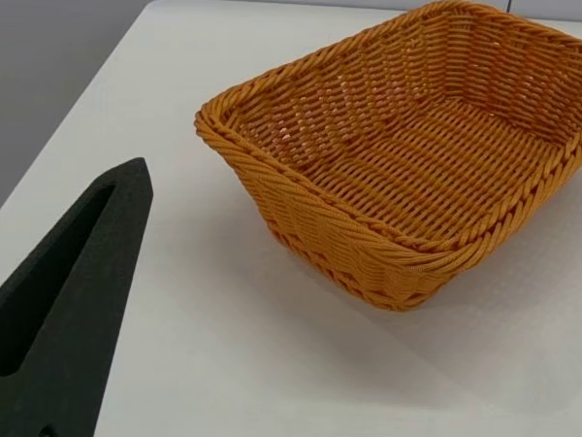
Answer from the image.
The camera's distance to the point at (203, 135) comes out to 361 mm.
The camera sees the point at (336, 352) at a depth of 350 mm.
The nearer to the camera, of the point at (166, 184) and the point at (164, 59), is the point at (166, 184).
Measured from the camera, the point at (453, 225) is 419 mm away.
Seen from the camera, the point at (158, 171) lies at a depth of 470 mm.
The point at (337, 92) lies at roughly 451 mm from the camera.
